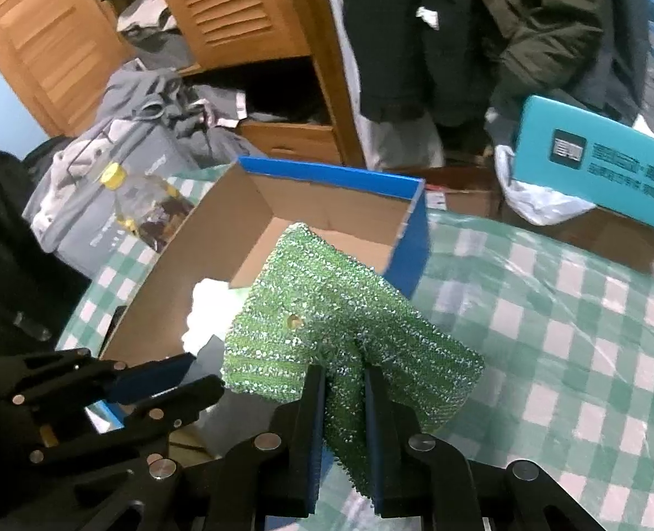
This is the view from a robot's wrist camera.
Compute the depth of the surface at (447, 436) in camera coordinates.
around 25 cm
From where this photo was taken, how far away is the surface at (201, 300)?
around 36 cm
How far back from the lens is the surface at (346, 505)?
around 24 cm
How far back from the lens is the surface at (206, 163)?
around 89 cm
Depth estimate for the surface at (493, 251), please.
around 33 cm
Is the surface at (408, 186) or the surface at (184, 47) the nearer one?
the surface at (408, 186)
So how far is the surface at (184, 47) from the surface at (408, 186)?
around 99 cm
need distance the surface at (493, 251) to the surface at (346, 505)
around 29 cm
